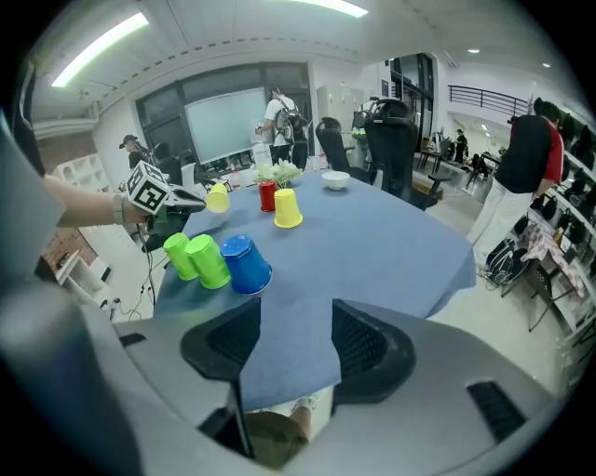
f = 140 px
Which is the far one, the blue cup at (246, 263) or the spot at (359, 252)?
The spot at (359, 252).
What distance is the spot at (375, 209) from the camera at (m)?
0.368 m.
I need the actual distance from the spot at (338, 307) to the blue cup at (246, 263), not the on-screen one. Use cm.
14.9 cm.
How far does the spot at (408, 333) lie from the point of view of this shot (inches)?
1.7 in.
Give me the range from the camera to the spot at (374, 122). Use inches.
29.3 in.
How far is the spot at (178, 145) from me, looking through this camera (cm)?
207.3 cm.
